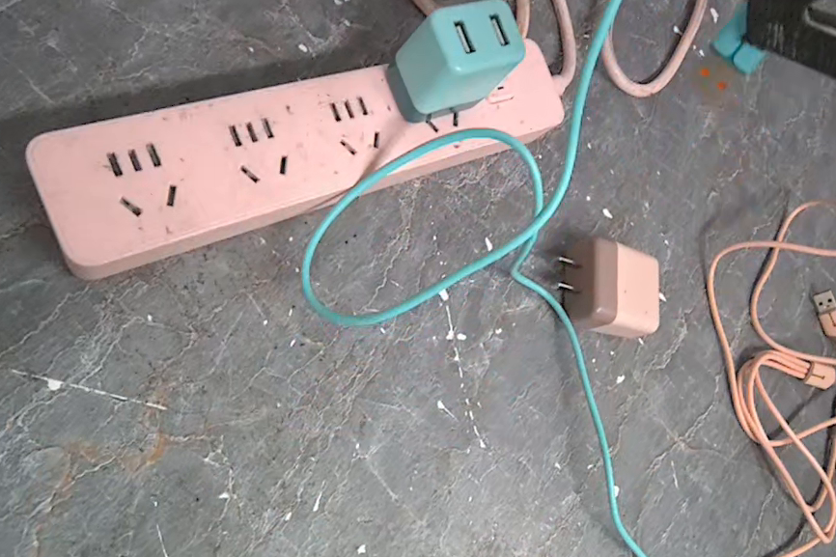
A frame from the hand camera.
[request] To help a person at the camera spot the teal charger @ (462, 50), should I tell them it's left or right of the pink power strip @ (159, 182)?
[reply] right
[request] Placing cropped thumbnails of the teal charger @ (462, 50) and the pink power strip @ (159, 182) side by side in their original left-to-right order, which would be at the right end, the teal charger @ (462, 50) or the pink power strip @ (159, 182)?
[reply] the teal charger
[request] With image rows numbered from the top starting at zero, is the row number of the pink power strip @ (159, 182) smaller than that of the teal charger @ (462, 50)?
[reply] no
